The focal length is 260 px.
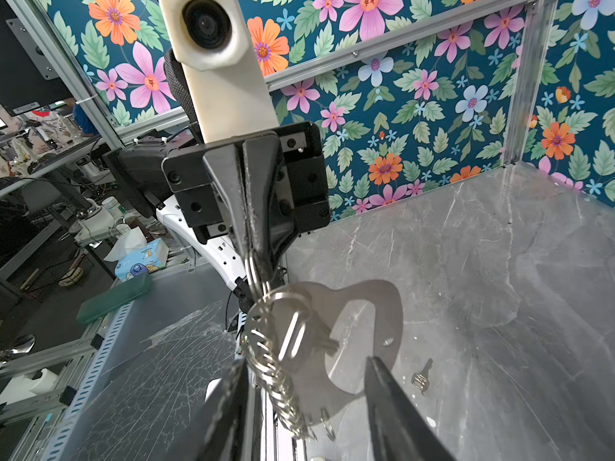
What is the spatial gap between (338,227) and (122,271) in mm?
687

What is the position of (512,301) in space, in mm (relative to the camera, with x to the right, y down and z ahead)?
(366, 119, 471)

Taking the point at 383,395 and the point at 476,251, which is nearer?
the point at 383,395

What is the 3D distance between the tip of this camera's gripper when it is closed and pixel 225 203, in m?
0.078

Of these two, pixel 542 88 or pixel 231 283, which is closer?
pixel 231 283

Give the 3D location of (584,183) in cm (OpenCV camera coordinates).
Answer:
(65.7, -10.4, 61.6)

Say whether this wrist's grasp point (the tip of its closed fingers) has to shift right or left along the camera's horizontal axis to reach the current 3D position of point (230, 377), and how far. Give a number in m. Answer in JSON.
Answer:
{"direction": "left", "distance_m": 0.021}

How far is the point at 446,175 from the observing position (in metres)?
0.820

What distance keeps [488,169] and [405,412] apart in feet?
3.162

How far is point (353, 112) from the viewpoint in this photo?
67.7 centimetres

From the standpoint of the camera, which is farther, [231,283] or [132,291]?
[132,291]

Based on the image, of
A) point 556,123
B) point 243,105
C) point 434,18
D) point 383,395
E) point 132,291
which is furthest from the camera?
point 132,291

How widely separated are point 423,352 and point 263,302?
0.443 metres

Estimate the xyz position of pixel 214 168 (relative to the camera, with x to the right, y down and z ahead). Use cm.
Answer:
(-5.1, -3.2, 14.0)

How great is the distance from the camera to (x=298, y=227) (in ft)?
0.612

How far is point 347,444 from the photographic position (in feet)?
1.282

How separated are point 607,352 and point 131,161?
731 mm

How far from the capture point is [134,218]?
843 millimetres

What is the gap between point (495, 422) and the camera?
1.192ft

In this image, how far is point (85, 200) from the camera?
107.6 cm

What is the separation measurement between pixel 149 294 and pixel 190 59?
791 millimetres

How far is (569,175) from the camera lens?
647 millimetres

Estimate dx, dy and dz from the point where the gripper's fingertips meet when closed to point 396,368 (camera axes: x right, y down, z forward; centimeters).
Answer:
(15.1, 17.1, 34.9)

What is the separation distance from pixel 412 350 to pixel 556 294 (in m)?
0.268

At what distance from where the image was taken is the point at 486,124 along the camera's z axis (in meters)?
0.740

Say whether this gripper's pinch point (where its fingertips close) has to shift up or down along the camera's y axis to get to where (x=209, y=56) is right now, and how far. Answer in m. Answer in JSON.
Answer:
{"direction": "up", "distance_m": 0.128}

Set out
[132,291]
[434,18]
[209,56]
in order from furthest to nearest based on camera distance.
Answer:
[132,291] → [434,18] → [209,56]
